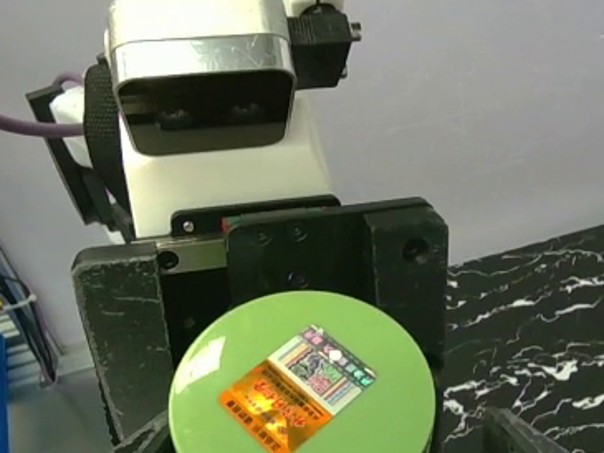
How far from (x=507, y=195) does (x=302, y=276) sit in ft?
2.811

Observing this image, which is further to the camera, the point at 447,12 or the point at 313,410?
the point at 447,12

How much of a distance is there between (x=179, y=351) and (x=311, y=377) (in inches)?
3.28

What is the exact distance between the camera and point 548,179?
98.3 centimetres

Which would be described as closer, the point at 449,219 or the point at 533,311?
the point at 533,311

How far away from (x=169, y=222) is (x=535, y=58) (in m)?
0.783

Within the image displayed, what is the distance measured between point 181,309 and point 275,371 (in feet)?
0.257

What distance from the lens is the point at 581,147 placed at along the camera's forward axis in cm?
95.9

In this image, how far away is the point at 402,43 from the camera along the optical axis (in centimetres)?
81.2

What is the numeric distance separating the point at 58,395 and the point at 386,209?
721 mm

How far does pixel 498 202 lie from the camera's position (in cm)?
99.0

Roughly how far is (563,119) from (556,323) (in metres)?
0.333

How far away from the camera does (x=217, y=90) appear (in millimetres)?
159

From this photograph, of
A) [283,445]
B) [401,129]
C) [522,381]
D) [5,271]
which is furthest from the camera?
[401,129]

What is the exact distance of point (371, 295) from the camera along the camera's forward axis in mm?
186

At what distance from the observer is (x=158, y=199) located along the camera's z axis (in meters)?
0.194

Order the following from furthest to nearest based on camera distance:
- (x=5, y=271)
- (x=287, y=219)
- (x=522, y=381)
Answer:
(x=5, y=271) → (x=522, y=381) → (x=287, y=219)

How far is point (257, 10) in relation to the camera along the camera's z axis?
6.17 inches

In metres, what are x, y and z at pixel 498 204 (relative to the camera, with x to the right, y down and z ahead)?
(0.307, -0.035, 0.993)

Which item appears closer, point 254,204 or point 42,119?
point 254,204

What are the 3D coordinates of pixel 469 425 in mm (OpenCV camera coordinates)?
(177, 211, 665)

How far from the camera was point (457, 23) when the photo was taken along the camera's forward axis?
2.658ft

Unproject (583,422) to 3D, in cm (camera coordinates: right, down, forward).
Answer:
(29.1, 20.3, 64.0)
